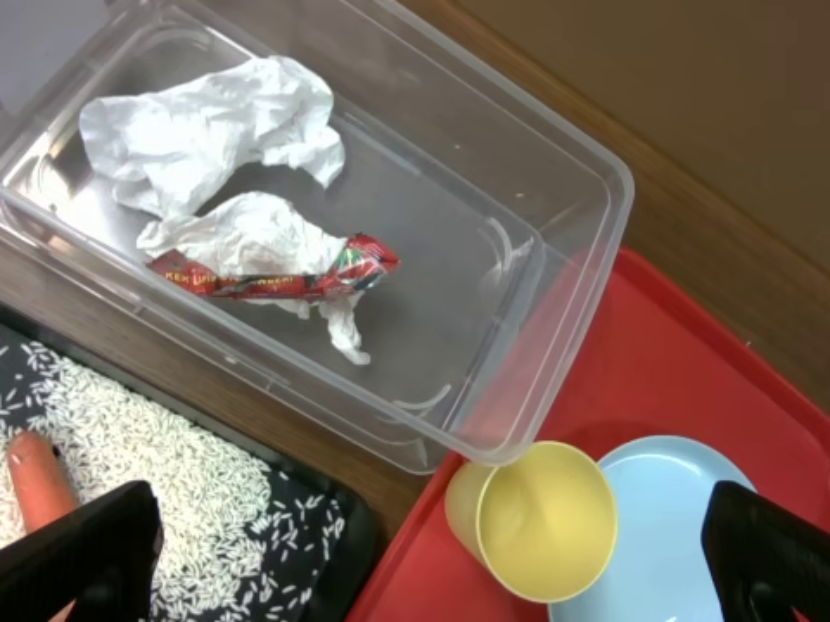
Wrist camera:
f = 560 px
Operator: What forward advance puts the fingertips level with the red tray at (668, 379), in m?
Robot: 0.281 metres.
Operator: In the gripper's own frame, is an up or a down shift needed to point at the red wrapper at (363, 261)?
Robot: Down.
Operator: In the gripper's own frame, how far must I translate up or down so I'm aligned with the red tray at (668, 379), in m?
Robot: 0.155 metres down.
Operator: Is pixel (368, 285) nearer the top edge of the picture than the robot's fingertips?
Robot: Yes.
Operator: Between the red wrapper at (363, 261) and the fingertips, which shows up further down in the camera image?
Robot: The fingertips.
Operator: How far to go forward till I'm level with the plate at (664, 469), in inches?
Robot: 9.3 inches.
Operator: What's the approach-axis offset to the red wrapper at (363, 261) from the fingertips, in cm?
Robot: 21.3 centimetres.
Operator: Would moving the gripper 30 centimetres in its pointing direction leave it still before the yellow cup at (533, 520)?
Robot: No.
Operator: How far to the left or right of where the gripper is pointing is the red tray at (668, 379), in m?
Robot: 0.172 metres to the right.
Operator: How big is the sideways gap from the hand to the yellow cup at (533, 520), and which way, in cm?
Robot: 5.6 centimetres to the right.
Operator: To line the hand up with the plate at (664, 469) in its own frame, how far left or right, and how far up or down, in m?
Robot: 0.162 metres to the right, then 0.201 metres down.
